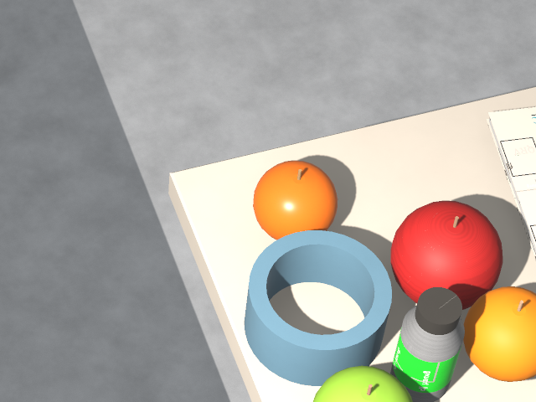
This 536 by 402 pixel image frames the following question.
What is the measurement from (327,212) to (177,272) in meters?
0.987

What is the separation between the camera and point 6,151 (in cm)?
237.2

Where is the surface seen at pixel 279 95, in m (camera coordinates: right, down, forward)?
(0.015, -0.144, 2.464)

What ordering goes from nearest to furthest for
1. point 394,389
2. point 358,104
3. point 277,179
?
1. point 394,389
2. point 277,179
3. point 358,104

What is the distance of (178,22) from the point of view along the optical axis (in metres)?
2.531

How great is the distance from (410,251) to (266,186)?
0.118m

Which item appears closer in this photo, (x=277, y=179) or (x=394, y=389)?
(x=394, y=389)

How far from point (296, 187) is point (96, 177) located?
108.6 cm

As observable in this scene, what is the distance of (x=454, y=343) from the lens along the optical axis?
1216 mm

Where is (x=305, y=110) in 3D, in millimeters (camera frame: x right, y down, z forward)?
(51, -123, 2453)

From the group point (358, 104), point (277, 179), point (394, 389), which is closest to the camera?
point (394, 389)

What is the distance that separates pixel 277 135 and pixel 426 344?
122.9 cm

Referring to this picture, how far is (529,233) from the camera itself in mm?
1358

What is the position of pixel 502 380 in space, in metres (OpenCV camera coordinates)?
(0.164, 0.126, 1.265)

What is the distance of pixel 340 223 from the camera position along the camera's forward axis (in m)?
1.354

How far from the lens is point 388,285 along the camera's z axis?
1.266 m

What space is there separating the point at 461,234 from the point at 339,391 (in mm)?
153

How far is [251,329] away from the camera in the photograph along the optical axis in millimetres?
1266

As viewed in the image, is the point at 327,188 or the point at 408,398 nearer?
the point at 408,398

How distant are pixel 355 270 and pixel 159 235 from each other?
1.041 metres

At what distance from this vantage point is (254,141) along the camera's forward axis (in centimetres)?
241.3

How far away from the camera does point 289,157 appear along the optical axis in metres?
1.388

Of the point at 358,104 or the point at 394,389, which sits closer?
the point at 394,389
